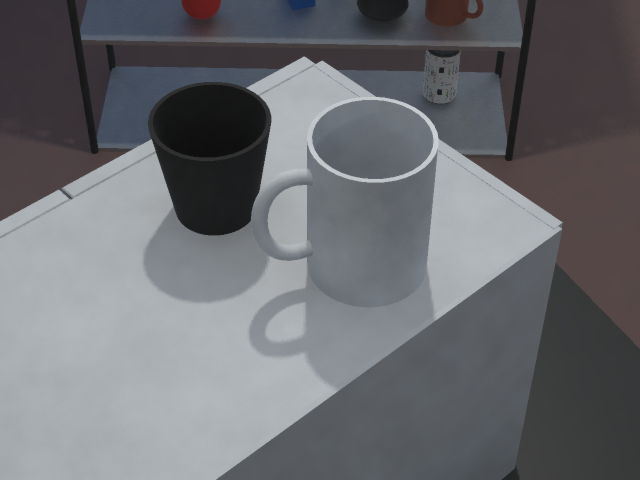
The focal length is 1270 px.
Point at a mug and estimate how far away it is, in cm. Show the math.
Location: (361, 215)
Edge pixels: (333, 298), (352, 98)
Size in the image = √((352 − 333)² + (298 − 98)²) = 201 px
True size ≈ 12.5 cm
Depth = focal length × true size / size in the image = 1270 × 12.5 / 201 = 79.0 cm
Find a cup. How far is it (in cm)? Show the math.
Location: (211, 133)
Edge pixels: (197, 83), (244, 226)
Size in the image = √((244 − 197)² + (226 − 83)²) = 151 px
True size ≈ 9.8 cm
Depth = focal length × true size / size in the image = 1270 × 9.8 / 151 = 82.4 cm
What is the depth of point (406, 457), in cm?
86.6
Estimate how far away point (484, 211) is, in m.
0.850
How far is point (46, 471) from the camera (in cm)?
70.1
